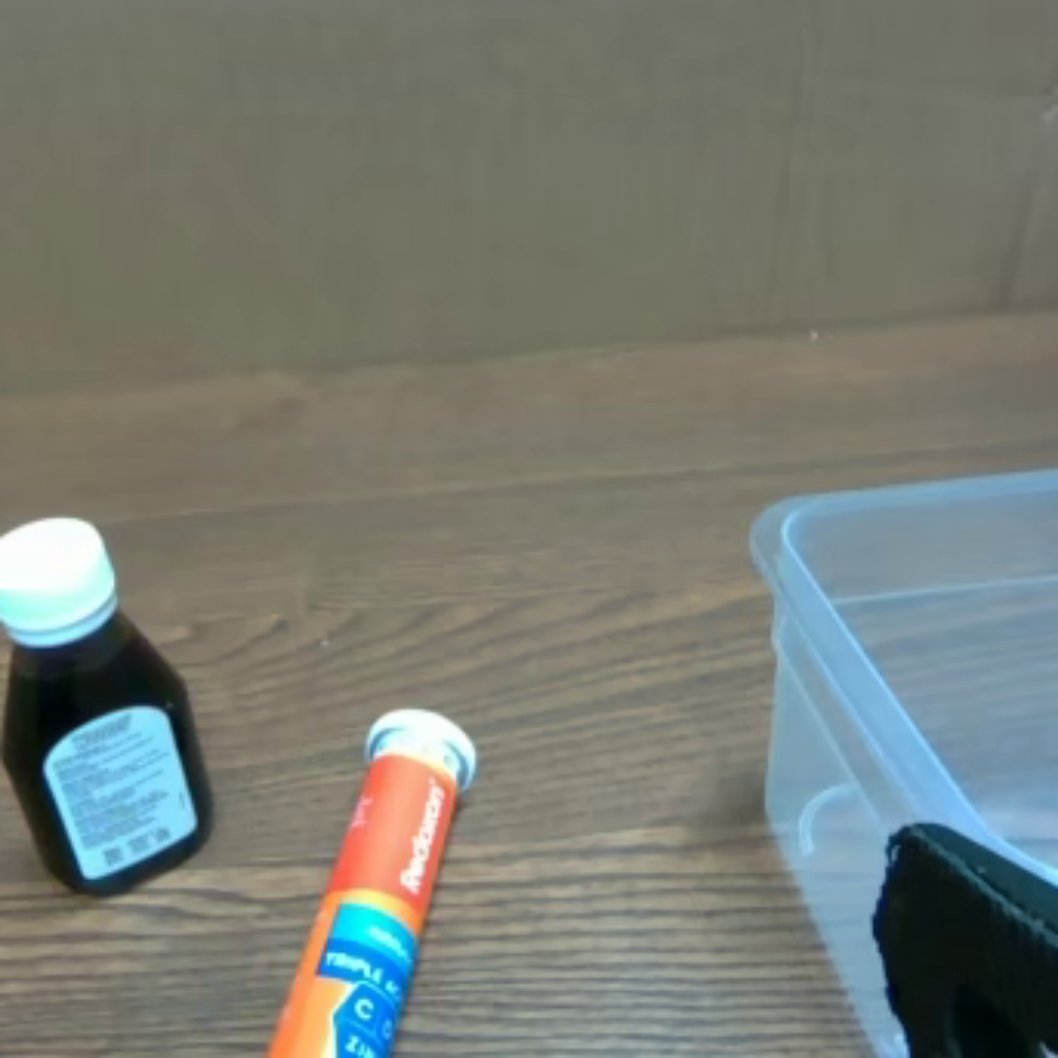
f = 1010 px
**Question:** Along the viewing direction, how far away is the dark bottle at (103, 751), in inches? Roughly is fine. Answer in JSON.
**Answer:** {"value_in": 11}

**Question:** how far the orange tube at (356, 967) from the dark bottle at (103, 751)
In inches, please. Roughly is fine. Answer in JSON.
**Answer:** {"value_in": 3}

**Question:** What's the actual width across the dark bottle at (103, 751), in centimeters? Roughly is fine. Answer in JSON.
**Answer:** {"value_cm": 5}

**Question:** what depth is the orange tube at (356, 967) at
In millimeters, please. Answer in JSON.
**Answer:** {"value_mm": 237}

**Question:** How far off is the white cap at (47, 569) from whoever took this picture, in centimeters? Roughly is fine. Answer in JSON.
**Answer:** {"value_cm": 25}

